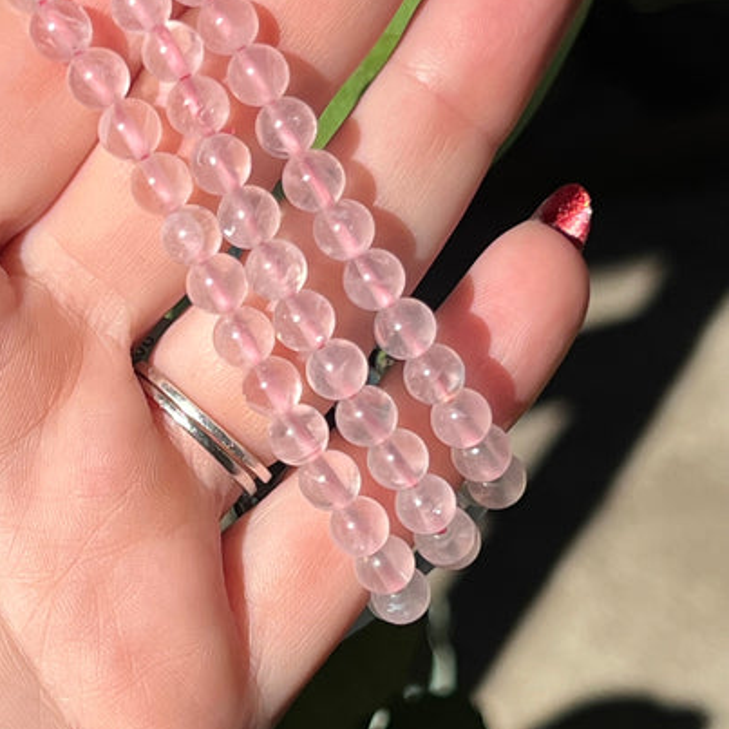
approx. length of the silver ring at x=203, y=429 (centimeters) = 1.9
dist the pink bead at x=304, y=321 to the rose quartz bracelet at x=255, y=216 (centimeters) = 1.2
